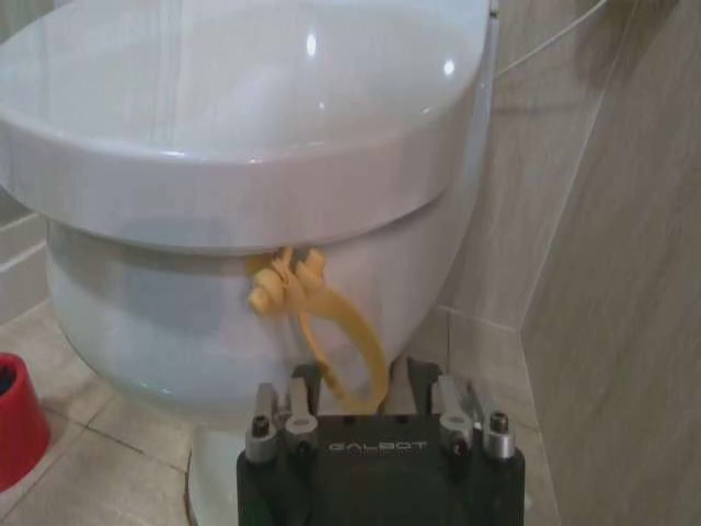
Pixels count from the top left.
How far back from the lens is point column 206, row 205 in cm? Point column 206, row 205 sits about 14.9 centimeters away.
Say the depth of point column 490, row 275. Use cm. I'd estimate 83.3 centimeters.
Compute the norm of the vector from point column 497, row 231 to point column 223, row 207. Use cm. Straight line: 74.9 centimeters.
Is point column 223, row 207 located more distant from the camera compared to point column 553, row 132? no
